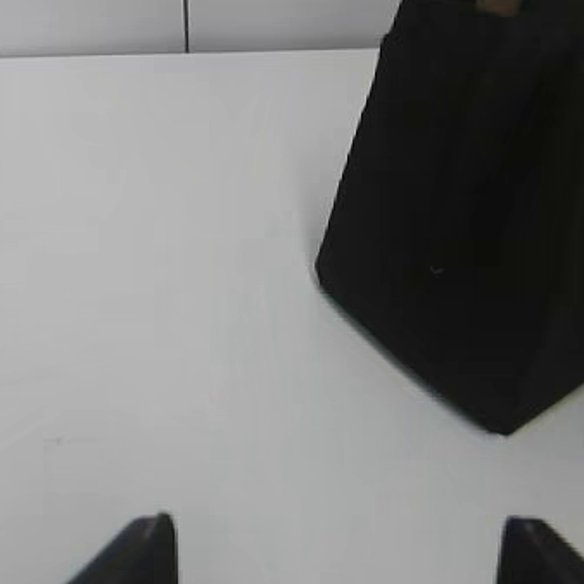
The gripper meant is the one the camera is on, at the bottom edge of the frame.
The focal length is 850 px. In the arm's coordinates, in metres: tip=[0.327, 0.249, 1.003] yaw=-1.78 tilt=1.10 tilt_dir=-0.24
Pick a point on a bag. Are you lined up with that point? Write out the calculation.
Bag: pixel (571, 142)
Spot straight below the gripper: below the image
Gap right in the image: about 0.101 m
Gap up in the image: about 0.241 m
Image right, in the arm's axes = (cos(yaw), sin(yaw)) = (cos(-1.78), sin(-1.78)) = (-0.208, -0.978)
Image up, in the arm's axes = (-sin(yaw), cos(yaw)) = (0.978, -0.208)
Move = gap right * image right + gap up * image up = 0.101 * (-0.208, -0.978) + 0.241 * (0.978, -0.208) = (0.215, -0.149) m
Target = tip + move = (0.327, 0.249) + (0.215, -0.149) = (0.542, 0.100) m
Length of the move = sqrt(0.215^2 + (-0.149)^2) = 0.262 m
Lined up (within 0.02 m)? 0.262 >= 0.02, so no
